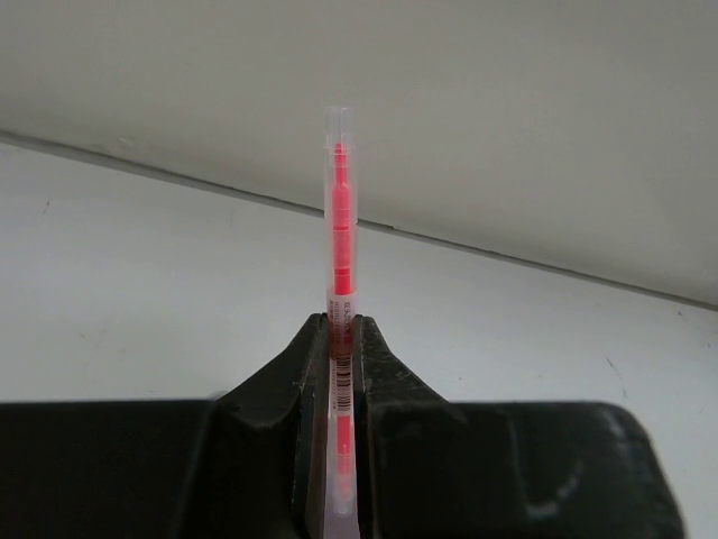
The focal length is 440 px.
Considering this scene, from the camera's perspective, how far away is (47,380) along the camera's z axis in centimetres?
27.2

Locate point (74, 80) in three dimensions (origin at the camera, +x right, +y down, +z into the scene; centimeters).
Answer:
(-24.8, -16.8, 37.4)

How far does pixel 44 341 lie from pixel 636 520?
34.4 centimetres

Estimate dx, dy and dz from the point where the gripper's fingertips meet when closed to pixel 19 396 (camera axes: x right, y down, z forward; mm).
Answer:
(-200, 57, 111)

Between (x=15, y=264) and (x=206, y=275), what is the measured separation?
5.21 inches

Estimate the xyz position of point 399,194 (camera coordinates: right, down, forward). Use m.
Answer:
(0.039, -0.085, 0.460)

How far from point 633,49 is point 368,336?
373 millimetres

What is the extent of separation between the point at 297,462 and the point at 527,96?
395 millimetres

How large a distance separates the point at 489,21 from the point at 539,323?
28.0cm

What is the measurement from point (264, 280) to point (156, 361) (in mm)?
109

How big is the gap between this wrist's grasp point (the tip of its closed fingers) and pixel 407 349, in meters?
0.234

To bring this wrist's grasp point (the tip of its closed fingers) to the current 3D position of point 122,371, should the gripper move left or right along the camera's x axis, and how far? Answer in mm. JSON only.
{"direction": "left", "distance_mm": 153}

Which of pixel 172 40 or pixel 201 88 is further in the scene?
pixel 201 88

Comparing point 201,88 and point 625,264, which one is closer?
point 201,88

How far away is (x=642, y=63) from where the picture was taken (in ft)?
1.169

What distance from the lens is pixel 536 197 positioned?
1.508 feet

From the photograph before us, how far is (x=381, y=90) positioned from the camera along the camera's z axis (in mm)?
377

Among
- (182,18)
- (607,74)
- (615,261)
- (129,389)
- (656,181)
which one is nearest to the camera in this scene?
(129,389)

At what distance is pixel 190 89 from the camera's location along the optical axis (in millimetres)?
379

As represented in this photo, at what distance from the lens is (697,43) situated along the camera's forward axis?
345 mm

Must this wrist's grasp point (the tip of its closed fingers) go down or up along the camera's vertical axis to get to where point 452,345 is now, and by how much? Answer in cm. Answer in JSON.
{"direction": "down", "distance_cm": 4.6}

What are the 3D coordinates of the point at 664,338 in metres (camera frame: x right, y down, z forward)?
(0.345, 0.072, 0.495)

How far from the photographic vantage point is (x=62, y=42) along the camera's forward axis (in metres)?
0.351

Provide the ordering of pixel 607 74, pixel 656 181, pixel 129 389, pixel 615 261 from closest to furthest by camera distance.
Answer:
pixel 129 389, pixel 607 74, pixel 656 181, pixel 615 261

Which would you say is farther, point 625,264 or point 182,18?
point 625,264

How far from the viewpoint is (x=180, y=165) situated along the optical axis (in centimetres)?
43.6

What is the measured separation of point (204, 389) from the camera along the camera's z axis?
298 millimetres
